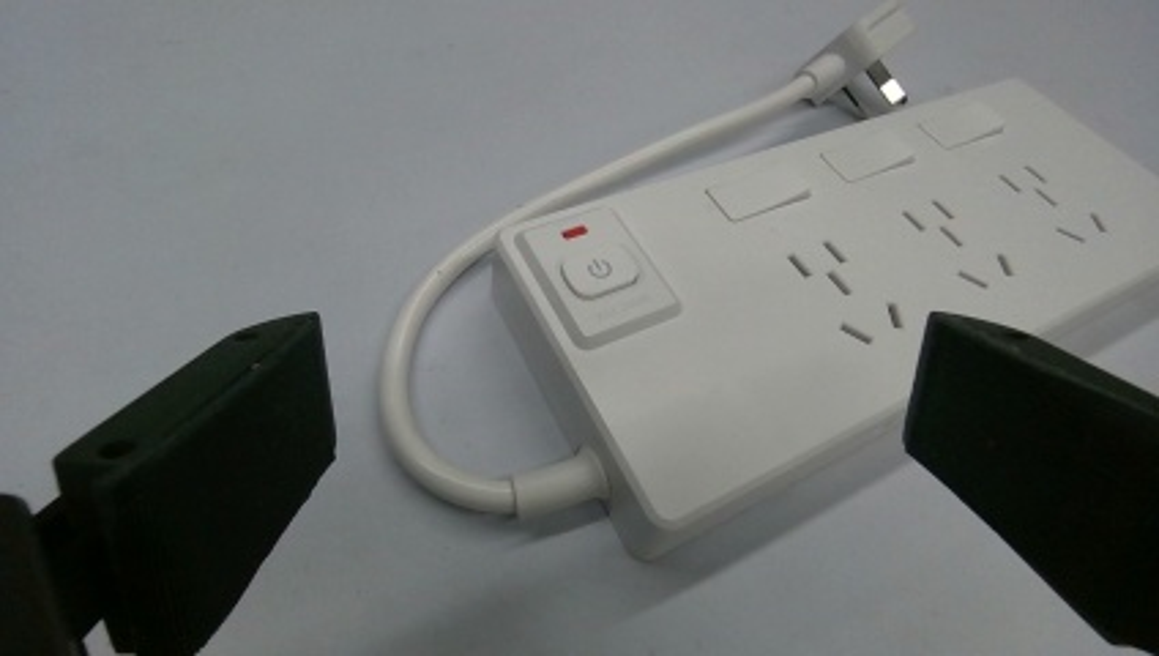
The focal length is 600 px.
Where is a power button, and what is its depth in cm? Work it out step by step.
Location: (602, 269)
Opposite edges: (566, 282), (633, 260)
Span in the image = √((633 - 566)² + (282 - 260)²) = 71 px
Actual span ≈ 1.9 cm
Depth = focal length · actual span / span in the image = 600 · 1.9 / 71 = 16.1 cm
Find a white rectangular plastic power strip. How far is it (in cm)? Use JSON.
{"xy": [717, 299], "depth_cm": 15.0}
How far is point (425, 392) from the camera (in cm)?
15.5
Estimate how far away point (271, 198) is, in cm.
18.6
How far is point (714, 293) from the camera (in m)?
0.15
